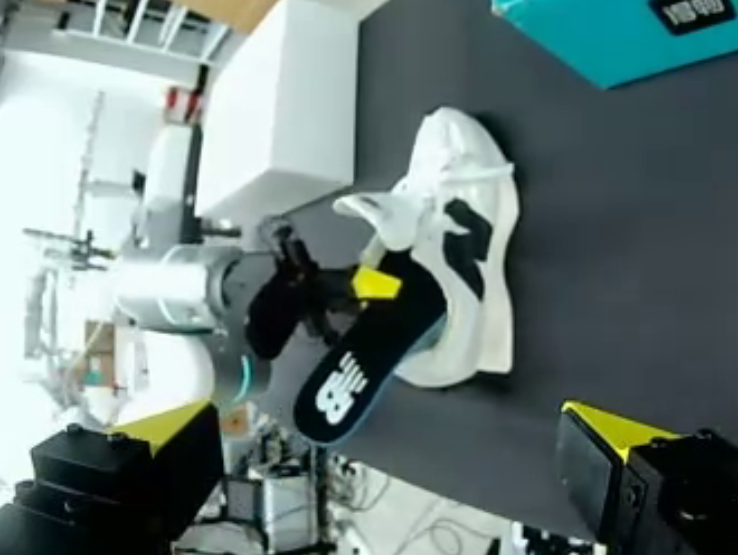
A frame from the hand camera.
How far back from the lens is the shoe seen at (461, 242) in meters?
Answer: 0.433 m
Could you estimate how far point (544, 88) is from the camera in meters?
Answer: 0.426 m
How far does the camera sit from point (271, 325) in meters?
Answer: 0.450 m
